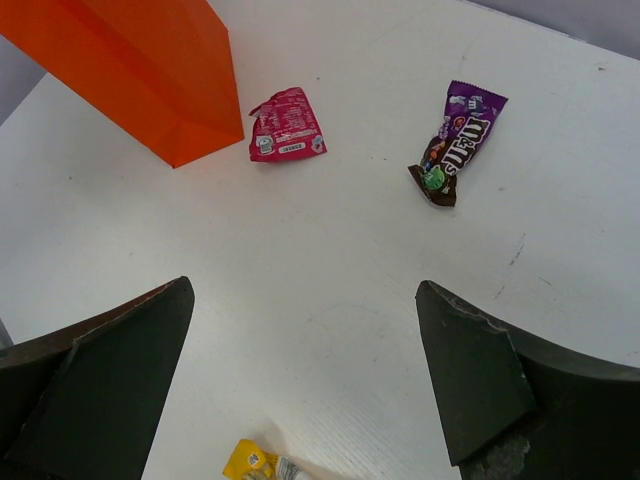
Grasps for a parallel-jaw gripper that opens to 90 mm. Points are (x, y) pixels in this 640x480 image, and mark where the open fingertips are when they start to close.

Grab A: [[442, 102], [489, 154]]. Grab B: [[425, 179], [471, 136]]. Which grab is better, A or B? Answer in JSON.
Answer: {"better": "A", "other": "too_narrow"}

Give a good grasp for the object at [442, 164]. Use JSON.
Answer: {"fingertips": [[416, 141], [505, 141]]}

